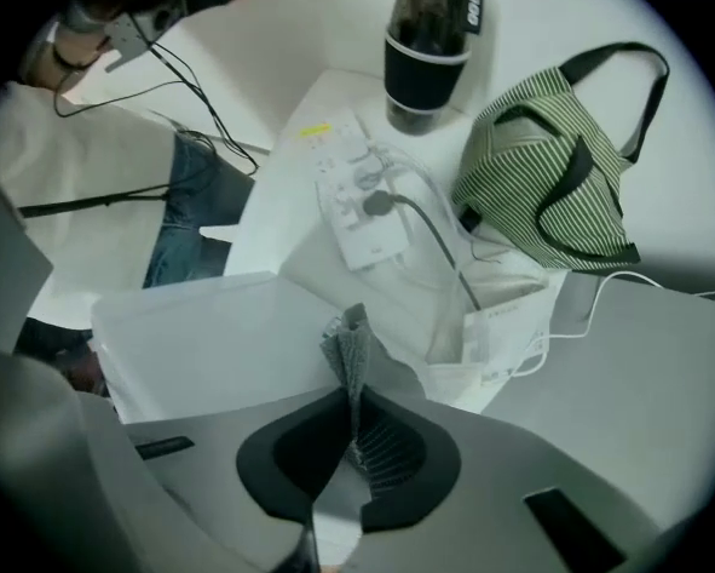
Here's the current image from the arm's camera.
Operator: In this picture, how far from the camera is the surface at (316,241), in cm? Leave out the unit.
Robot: 26.0
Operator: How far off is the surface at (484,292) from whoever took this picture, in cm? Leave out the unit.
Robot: 24.9
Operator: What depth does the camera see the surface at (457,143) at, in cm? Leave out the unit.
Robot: 22.1
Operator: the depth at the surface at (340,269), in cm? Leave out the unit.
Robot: 26.4
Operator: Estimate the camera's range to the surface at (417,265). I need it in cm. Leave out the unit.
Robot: 25.3
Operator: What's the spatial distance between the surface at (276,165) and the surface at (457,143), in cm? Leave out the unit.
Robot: 28.1
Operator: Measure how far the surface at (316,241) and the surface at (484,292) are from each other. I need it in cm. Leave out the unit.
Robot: 26.3
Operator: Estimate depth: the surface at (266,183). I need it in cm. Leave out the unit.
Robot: 25.3
